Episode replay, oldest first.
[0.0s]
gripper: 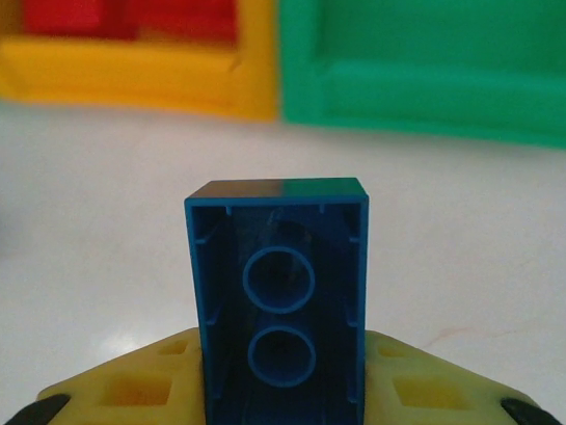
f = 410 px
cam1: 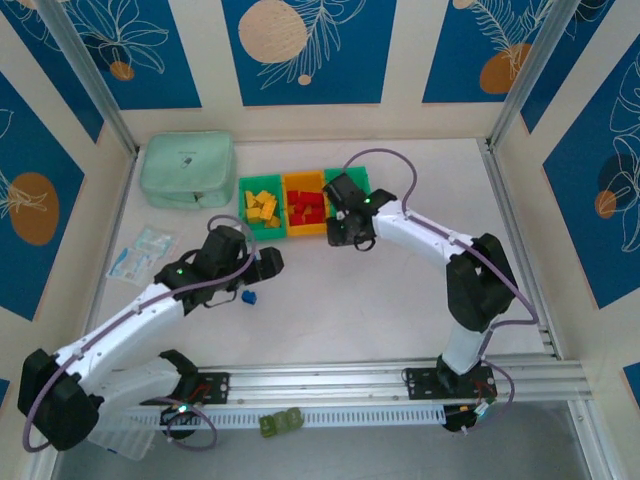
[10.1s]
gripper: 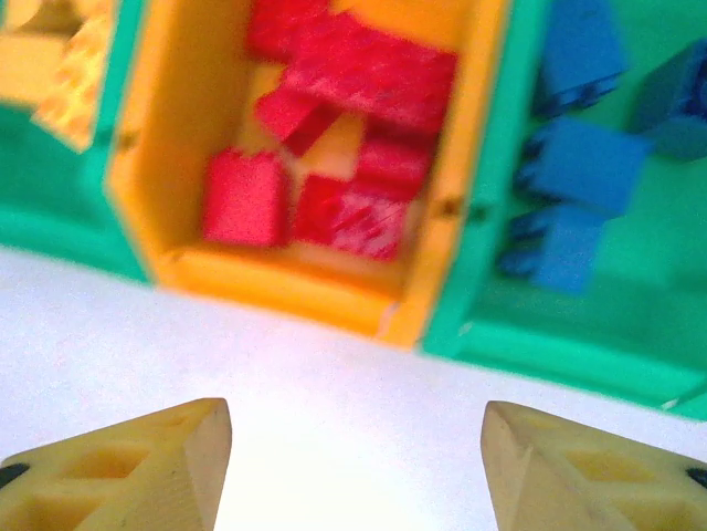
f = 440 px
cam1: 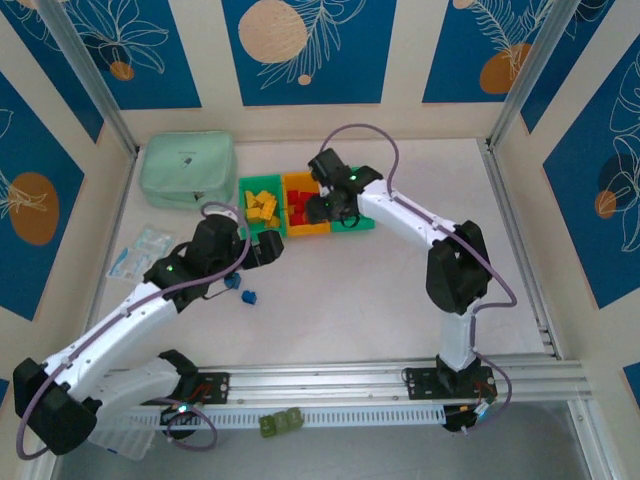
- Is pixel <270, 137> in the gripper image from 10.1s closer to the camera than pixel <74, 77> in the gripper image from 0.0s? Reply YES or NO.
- NO
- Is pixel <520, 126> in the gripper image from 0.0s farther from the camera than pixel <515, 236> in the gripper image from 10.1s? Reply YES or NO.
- NO
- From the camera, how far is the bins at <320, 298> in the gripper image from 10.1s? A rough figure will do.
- 0.18 meters
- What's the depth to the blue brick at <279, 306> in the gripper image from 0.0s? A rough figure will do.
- 0.07 meters
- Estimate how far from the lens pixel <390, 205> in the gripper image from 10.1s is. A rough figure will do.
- 0.19 meters
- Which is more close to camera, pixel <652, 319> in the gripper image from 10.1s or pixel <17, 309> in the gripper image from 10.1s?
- pixel <652, 319> in the gripper image from 10.1s
